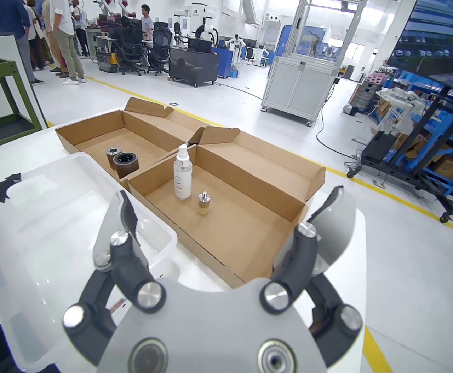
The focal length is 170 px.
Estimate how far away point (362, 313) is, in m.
0.27
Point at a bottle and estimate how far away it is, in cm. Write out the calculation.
Location: (183, 174)
Opposite edges: (173, 171), (192, 171)
Span in pixels = 192 - 173 = 19 px
True span ≈ 3.8 cm
Depth = focal length · true span / span in pixels = 170 · 3.8 / 19 = 34.0 cm
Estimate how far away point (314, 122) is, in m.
2.41
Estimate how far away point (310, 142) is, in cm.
203.2
